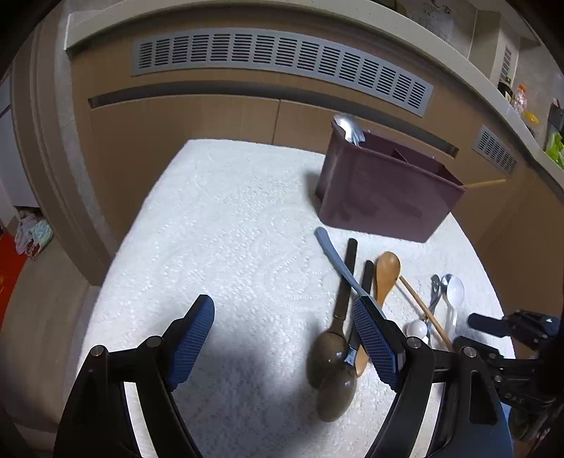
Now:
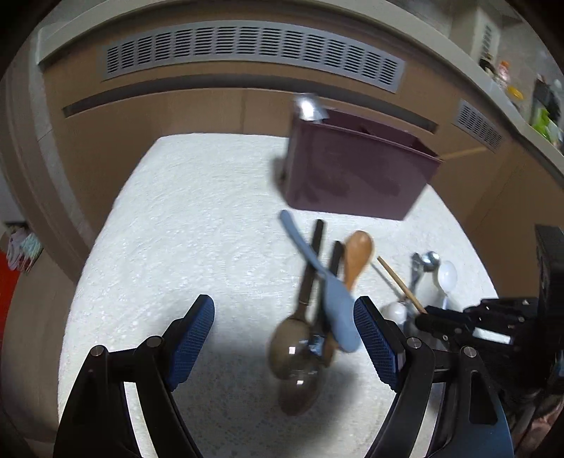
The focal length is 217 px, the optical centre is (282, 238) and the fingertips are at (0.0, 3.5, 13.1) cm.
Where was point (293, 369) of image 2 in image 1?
[329, 379]
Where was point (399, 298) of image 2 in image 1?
[420, 317]
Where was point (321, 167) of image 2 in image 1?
[355, 187]
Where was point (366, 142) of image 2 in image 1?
[402, 169]
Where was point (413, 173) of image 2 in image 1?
[437, 199]
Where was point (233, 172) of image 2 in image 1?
[268, 184]
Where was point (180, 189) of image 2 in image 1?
[216, 196]
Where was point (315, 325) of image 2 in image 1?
[349, 338]
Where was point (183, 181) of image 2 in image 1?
[218, 189]
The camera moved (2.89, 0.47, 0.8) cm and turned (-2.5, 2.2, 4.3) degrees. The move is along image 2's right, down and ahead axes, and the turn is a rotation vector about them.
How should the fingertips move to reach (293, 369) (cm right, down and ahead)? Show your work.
In image 1: (329, 379)
Lens distortion: too large to triangulate
Depth ≈ 12.3 cm
Right of the camera ≈ 0.7 cm
Down from the camera ≈ 8.6 cm
From the fingertips = (right, down, depth) − fingertips = (0.7, 8.6, 12.3) − (0.0, 3.5, 13.1) = (0.7, 5.1, -0.8) cm
Would the fingertips close on that exact spot? no
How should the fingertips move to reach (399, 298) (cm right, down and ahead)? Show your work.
In image 1: (420, 317)
Lens distortion: too large to triangulate
Depth ≈ 18.3 cm
Right of the camera ≈ 11.4 cm
Down from the camera ≈ 5.9 cm
From the fingertips = (right, down, depth) − fingertips = (11.4, 5.9, 18.3) − (0.0, 3.5, 13.1) = (11.4, 2.4, 5.2) cm
Would the fingertips close on that exact spot? no
